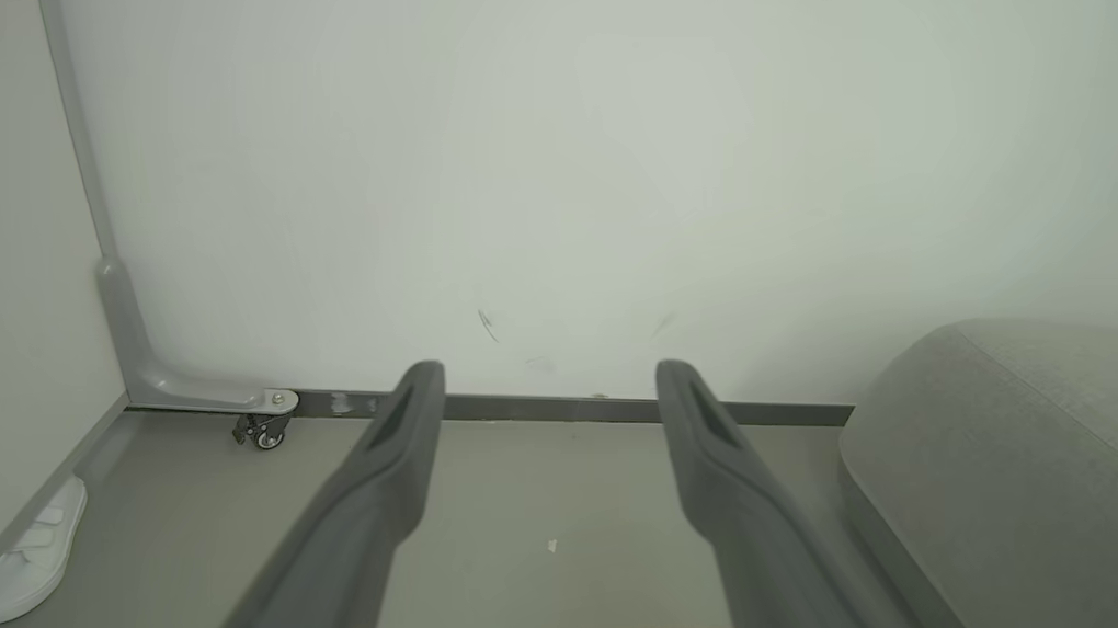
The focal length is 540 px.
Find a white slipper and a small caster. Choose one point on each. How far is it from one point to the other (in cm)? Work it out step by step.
White slipper: pixel (22, 578), depth ≈ 49.8 cm
Small caster: pixel (257, 427), depth ≈ 71.5 cm
Difference in the image plane ≈ 16.3 cm
Depth difference = 71.5 − 49.8 = 21.7 cm
Straight-line distance = √(difference in the image plane² + depth difference²) = √(16.3² + 21.7²) = 27.1 cm
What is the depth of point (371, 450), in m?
0.087
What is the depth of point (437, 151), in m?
0.638
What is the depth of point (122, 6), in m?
0.524
